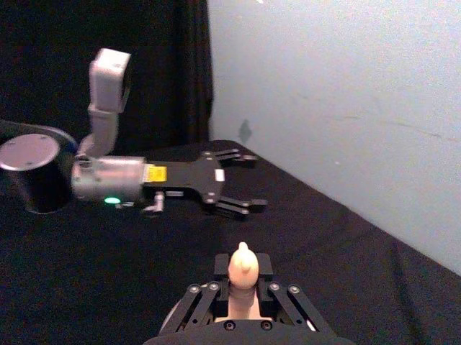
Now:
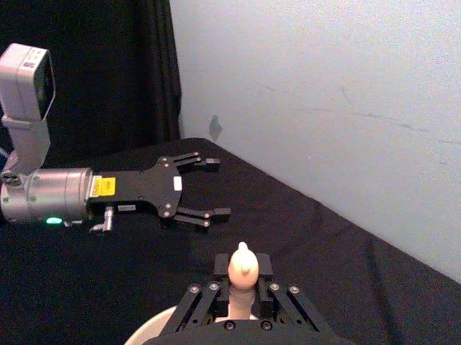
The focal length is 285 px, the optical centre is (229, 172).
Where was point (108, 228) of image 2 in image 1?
[159, 209]
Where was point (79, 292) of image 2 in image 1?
[124, 268]
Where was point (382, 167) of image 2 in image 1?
[409, 175]
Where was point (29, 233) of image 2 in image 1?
[77, 215]
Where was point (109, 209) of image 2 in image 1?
[160, 194]
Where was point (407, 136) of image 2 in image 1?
[436, 145]
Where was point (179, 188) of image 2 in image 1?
[222, 179]
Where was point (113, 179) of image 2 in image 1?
[164, 168]
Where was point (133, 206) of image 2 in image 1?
[180, 193]
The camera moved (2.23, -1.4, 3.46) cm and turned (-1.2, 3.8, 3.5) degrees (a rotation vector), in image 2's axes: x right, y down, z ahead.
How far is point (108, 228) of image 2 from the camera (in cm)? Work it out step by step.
Match in image 1: (159, 209)
Lens distortion: small
Corrected for the turn = (159, 209) rotated by (1.2, -3.8, -3.5) degrees = (141, 208)
Parallax in x = 141 - 108 = 33 px
Pixels from centre = 141 - 229 = -88 px
Depth = (focal length · move right - pixels from centre · move ahead) / parallax = (285 · 2.23 - (-88) · 3.46) / 33 = (635.55 - (-304.48)) / 33 = 940.03 / 33 = 28.5 cm
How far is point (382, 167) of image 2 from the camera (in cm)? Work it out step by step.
Match in image 1: (409, 175)
Lens distortion: small
Corrected for the turn = (409, 175) rotated by (1.2, -3.8, -3.5) degrees = (383, 159)
Parallax in y = 159 - 167 = -8 px, too small to triangulate
Depth by eye ≈ 40.5 cm
